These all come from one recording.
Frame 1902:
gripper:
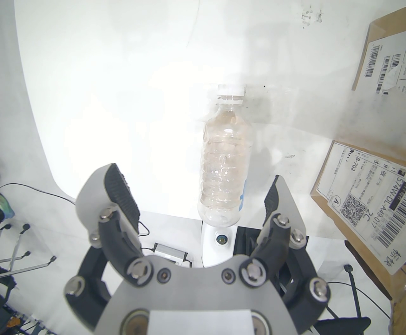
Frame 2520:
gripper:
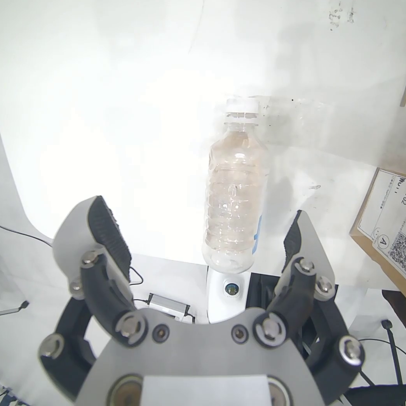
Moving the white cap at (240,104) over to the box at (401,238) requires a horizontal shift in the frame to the right.
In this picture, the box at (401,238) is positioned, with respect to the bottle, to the right.
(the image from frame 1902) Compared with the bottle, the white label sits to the right in the photo.
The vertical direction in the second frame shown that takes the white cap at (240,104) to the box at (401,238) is down.
